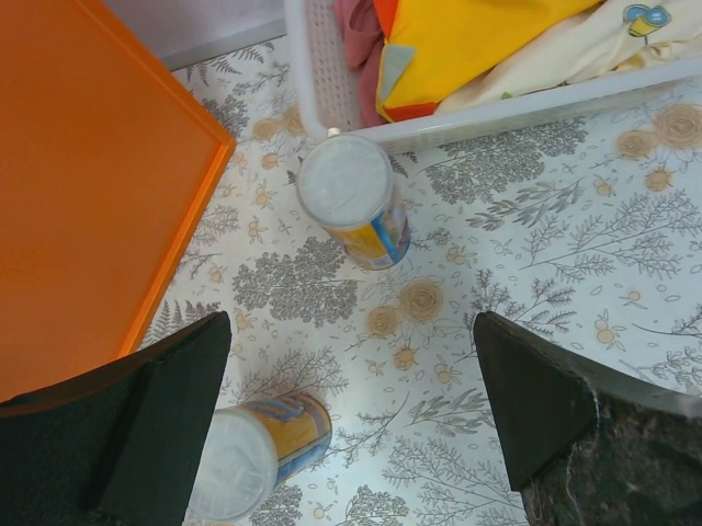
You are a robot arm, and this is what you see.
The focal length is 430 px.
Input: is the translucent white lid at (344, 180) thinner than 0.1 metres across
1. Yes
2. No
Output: 1. Yes
